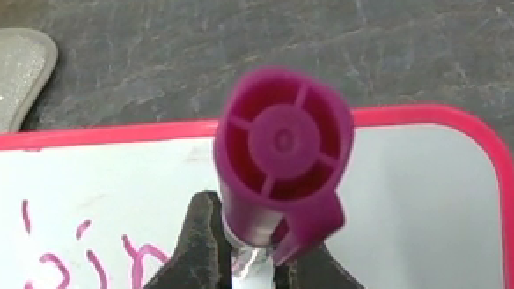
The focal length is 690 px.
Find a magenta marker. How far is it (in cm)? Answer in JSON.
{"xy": [287, 129], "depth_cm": 6.0}
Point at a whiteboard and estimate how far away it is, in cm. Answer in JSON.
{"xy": [20, 235], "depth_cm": 24.0}
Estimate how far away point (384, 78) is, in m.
0.417
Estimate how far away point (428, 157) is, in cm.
19.7
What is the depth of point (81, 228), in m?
0.233
